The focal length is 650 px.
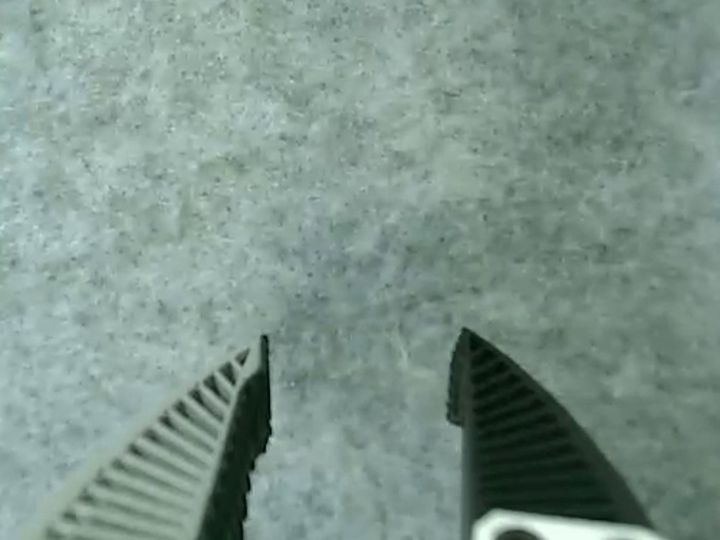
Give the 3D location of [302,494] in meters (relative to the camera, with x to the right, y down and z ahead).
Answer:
(-0.013, 0.051, 0.149)

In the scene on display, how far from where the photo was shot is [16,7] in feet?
0.508

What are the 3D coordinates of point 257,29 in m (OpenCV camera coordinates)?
(-0.025, -0.058, 0.154)

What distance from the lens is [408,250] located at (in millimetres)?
152

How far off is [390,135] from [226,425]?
83 millimetres

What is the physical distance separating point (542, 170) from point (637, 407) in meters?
0.058

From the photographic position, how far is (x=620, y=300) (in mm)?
152

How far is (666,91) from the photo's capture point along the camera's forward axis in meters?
0.155

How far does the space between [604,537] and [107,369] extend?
11.3 centimetres

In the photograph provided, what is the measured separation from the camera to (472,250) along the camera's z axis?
0.499 feet

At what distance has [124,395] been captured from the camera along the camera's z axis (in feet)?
0.489

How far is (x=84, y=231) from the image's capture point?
0.151m

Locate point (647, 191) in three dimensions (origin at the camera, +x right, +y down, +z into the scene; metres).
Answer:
(0.067, -0.018, 0.153)

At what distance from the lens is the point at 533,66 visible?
155 mm

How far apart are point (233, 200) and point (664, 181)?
3.97 inches

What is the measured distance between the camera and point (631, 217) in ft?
0.501

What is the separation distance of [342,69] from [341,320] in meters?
0.060
